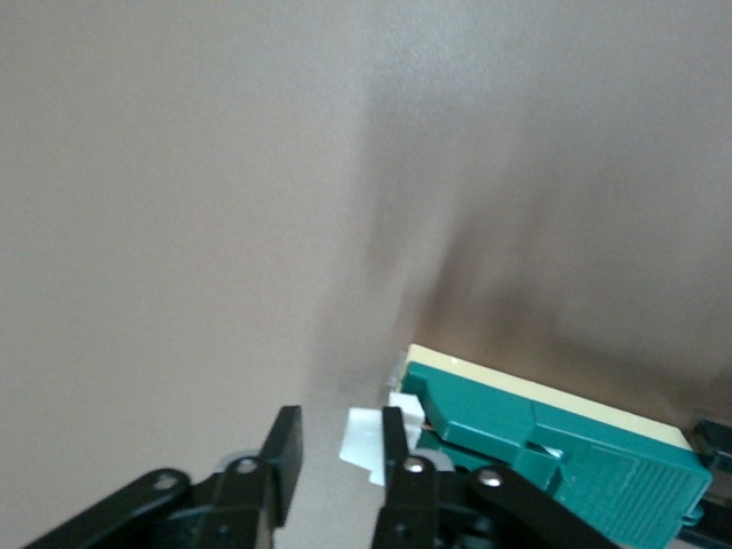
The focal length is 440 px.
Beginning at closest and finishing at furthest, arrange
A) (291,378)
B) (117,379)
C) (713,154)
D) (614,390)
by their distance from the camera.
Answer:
(713,154) → (614,390) → (291,378) → (117,379)

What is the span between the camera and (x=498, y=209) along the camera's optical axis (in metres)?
0.17

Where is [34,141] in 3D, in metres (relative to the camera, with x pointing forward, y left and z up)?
(0.210, 0.160, 0.065)

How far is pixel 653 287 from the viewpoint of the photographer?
17.0cm

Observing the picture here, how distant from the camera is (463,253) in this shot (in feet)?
0.59

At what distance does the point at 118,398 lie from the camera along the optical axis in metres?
0.25

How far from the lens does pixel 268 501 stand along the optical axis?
0.367ft

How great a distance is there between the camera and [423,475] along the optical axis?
0.371ft

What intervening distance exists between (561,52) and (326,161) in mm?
95

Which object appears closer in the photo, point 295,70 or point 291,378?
point 295,70

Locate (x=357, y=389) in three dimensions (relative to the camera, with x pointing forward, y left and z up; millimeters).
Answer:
(211, 5, -54)

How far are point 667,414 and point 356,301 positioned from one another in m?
0.14

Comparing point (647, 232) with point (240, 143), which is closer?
point (647, 232)

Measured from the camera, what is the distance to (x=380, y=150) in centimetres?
17.6

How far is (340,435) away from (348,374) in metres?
0.04

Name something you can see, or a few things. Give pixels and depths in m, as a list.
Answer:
- small white handle (366, 439): 0.147 m

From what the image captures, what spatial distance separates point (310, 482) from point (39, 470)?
0.609 feet

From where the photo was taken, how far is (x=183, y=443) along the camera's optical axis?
0.807 ft
